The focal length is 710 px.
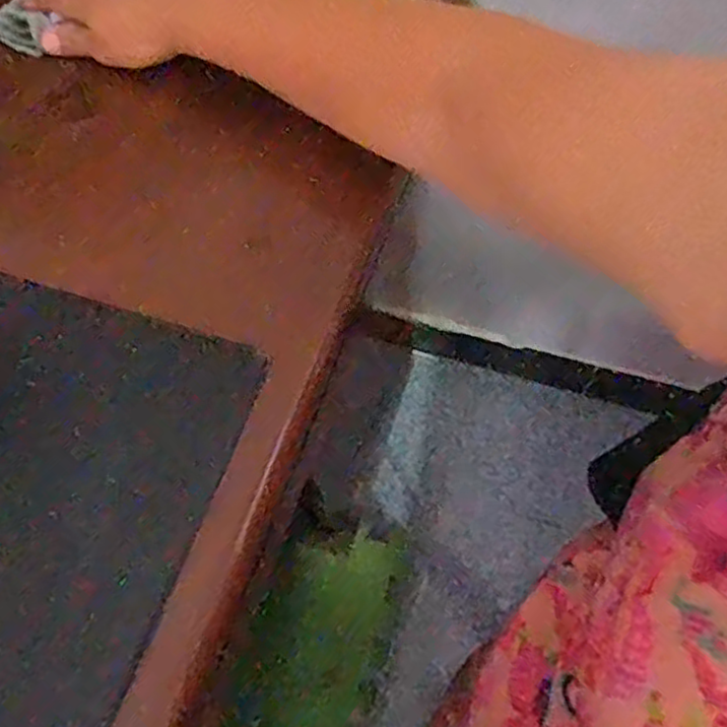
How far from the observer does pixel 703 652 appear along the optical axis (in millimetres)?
263

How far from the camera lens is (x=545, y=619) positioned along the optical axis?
47.5 centimetres

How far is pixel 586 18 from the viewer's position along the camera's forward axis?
48.8 centimetres

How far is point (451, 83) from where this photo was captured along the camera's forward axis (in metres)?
0.36

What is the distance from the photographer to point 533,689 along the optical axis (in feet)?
1.51
